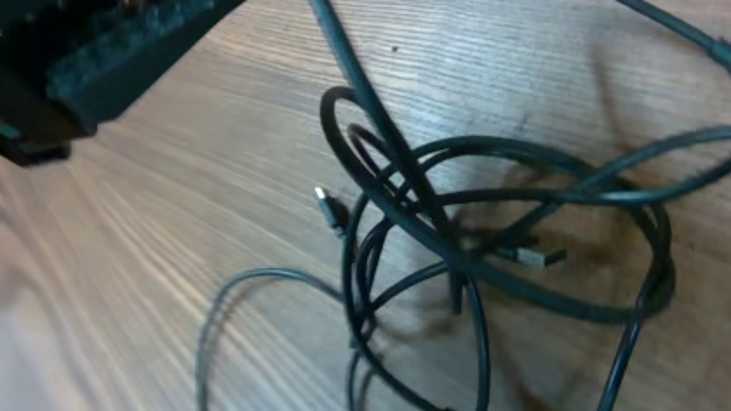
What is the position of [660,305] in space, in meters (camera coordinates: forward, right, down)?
(0.168, 0.093, 0.031)

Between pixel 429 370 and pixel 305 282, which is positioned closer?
pixel 429 370

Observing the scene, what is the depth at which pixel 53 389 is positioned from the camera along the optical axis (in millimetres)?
412

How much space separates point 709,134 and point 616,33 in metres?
0.055

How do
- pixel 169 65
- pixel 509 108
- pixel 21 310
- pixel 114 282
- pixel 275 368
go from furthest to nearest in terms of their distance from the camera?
pixel 21 310
pixel 114 282
pixel 275 368
pixel 509 108
pixel 169 65

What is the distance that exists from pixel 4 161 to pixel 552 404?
2.042 ft

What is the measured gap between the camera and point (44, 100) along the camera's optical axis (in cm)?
14.4

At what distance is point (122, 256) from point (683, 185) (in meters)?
0.350

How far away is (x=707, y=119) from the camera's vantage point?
0.575 ft

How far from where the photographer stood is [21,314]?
481 millimetres

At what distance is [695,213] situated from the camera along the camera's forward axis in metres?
0.170

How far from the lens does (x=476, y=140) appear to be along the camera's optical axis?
229 mm

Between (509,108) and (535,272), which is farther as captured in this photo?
(509,108)

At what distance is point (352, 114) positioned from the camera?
11.25 inches

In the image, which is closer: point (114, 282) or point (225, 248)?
point (225, 248)

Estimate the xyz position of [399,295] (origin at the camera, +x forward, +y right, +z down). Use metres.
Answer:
(0.236, 0.015, 0.038)

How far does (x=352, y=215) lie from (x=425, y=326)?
63mm

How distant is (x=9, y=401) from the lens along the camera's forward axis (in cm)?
45.3

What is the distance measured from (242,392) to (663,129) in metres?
0.223

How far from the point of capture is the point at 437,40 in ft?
0.864

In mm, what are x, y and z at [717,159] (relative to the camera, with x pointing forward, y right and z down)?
(170, 111, -15)

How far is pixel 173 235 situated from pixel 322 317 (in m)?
0.147

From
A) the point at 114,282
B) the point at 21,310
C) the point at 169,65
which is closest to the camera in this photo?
the point at 169,65
